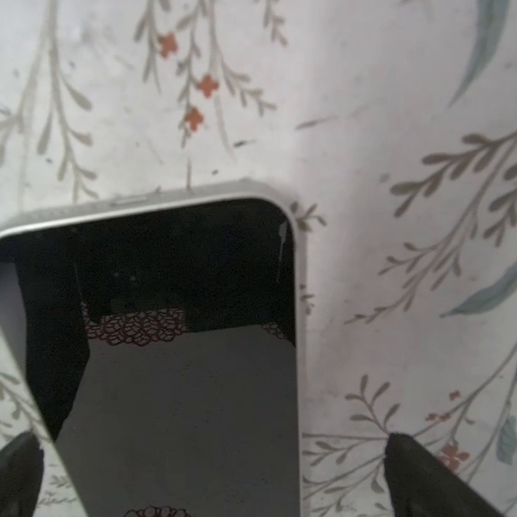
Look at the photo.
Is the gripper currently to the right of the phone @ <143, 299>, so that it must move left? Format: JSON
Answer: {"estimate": true}
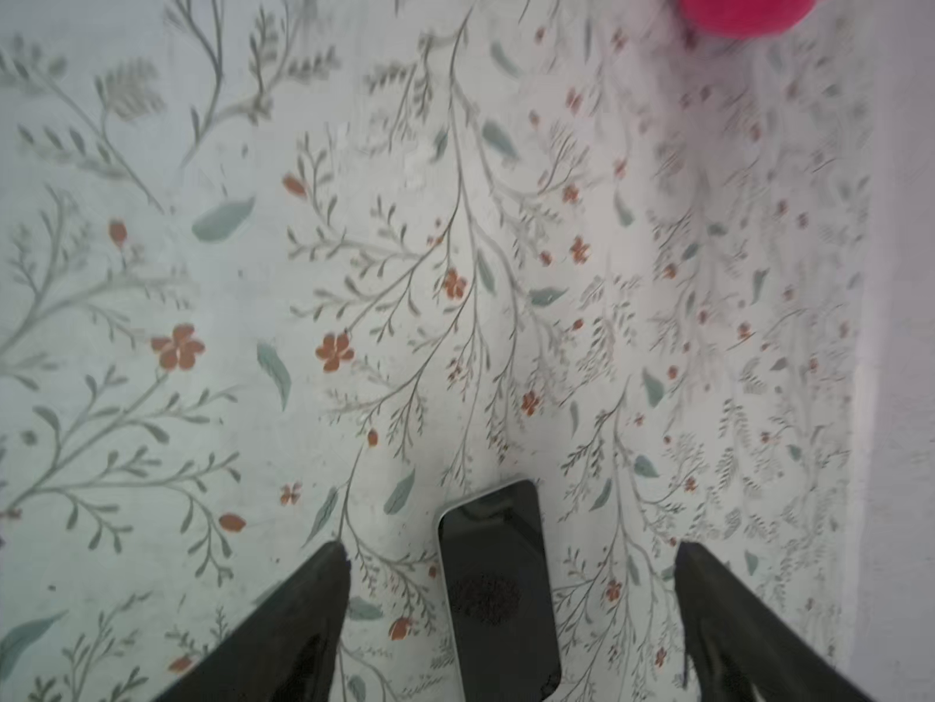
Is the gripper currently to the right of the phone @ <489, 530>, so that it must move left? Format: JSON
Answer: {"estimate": true}
